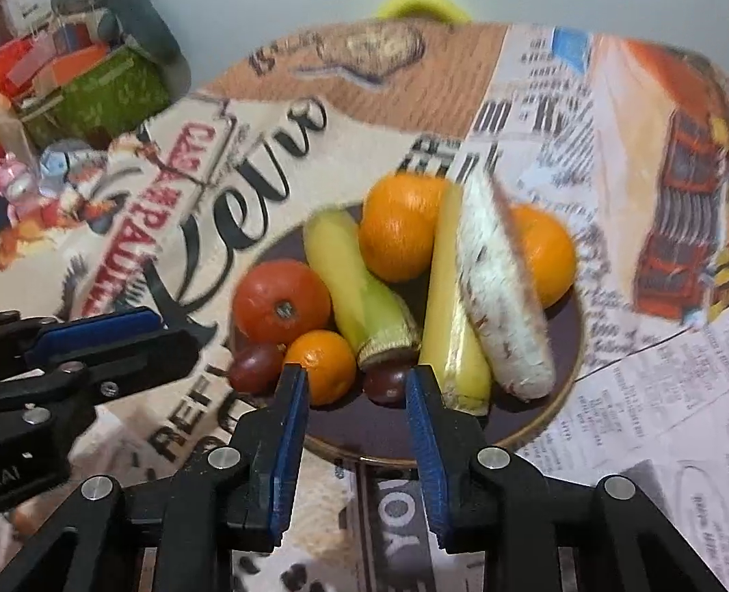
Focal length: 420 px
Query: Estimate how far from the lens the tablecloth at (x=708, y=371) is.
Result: 17.3 cm
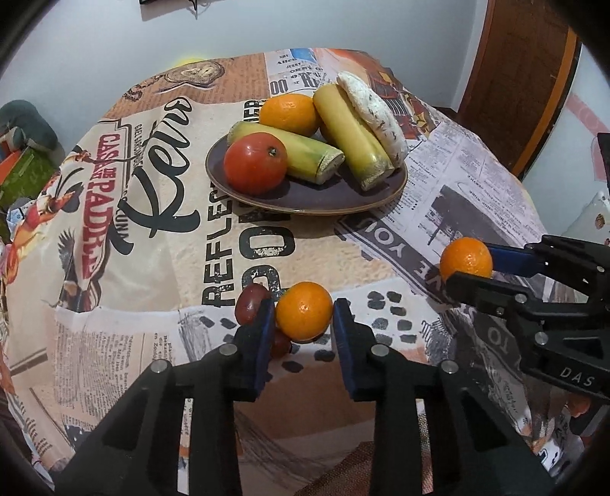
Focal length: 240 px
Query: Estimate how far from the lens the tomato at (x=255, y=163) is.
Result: 15.0 cm
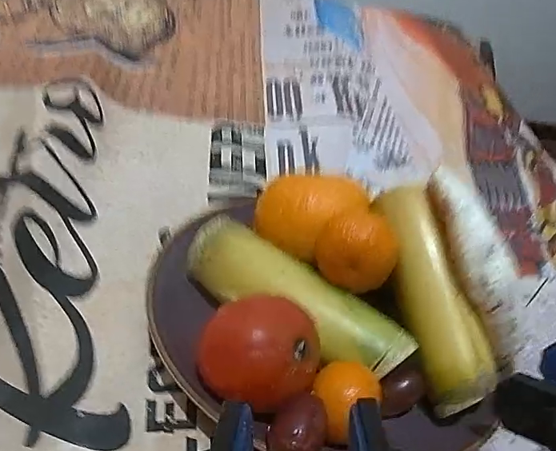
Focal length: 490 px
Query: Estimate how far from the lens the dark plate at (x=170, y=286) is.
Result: 23.2 cm
